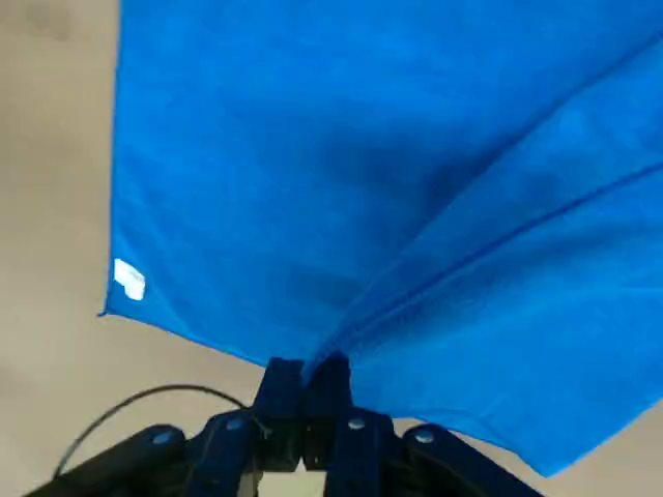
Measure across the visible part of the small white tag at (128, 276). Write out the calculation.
Real size ≈ 3.8 cm
Opposite edges: (115, 259), (143, 296)
Apparent size = √((143 − 115)² + (296 − 259)²) = 46 px
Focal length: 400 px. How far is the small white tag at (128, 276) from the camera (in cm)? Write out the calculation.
Distance from the camera = focal length × real size / apparent size = 400 × 3.8 / 46 = 33.0 cm
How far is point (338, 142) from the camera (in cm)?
26.1
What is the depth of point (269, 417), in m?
0.107
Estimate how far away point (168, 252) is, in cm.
31.9
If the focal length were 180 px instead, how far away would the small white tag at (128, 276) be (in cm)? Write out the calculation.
Distance from the camera = focal length × real size / apparent size = 180 × 3.8 / 46 = 14.9 cm
